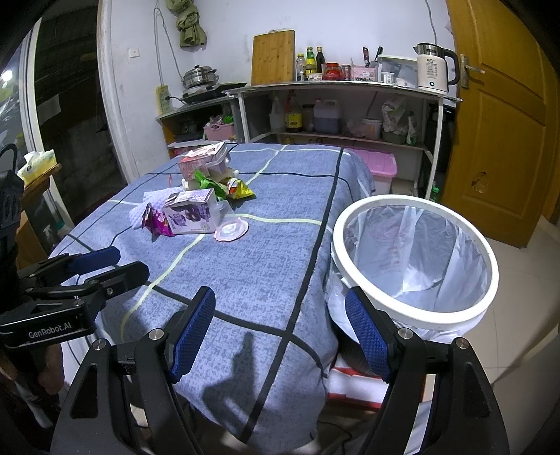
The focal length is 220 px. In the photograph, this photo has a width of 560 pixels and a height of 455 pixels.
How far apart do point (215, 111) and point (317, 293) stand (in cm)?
140.3

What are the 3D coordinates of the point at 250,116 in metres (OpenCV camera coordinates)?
(-0.164, -0.689, 1.100)

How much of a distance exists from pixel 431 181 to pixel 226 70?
1.60 meters

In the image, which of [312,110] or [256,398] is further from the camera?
[312,110]

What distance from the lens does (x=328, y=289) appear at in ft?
0.74

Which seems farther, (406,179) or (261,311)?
(406,179)

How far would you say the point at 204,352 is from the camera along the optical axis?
0.502 feet

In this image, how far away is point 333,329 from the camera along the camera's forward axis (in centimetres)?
24.5

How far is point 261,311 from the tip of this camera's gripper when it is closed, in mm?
65

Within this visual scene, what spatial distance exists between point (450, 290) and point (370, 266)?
0.498ft

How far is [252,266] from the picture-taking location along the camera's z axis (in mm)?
229

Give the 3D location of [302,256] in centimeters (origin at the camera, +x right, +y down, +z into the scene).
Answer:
(2.6, 2.3, 23.2)

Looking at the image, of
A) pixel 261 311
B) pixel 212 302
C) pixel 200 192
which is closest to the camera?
pixel 212 302

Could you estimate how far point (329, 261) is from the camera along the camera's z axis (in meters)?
0.24

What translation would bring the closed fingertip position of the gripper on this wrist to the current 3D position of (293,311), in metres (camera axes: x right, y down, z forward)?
(0.012, 0.031, 0.054)

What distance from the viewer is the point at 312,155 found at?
48.1 centimetres

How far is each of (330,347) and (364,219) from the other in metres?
0.20

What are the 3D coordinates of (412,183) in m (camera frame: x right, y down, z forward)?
(0.923, -0.360, 1.245)

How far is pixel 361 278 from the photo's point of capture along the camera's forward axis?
0.646ft

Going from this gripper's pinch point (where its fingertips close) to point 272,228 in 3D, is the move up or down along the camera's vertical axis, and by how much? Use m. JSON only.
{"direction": "up", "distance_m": 0.047}

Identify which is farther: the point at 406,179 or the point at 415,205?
the point at 406,179

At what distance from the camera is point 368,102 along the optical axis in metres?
1.07

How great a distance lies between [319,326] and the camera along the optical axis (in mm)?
201

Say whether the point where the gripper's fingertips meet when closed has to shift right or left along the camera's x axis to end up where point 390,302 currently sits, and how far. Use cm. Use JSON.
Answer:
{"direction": "right", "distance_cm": 10.0}

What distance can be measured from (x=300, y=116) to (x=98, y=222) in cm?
121.3

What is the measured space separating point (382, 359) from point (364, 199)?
0.29 m

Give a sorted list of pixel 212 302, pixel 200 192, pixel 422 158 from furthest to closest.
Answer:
pixel 422 158
pixel 200 192
pixel 212 302
